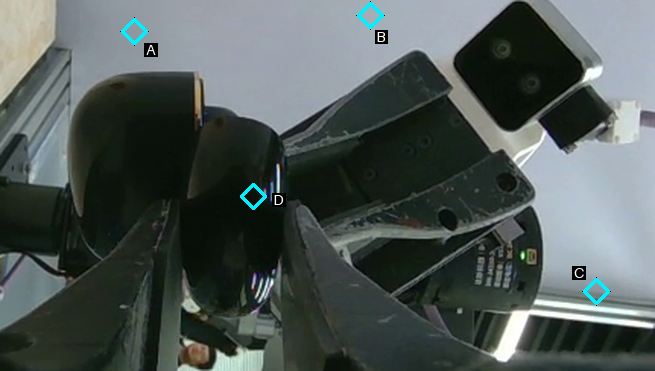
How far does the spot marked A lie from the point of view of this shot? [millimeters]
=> approx. 779 millimeters
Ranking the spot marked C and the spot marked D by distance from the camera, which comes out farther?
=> the spot marked C
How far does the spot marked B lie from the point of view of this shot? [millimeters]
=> approx. 808 millimeters
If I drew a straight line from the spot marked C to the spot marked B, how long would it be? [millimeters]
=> approx. 573 millimeters
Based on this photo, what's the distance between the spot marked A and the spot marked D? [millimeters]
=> approx. 715 millimeters
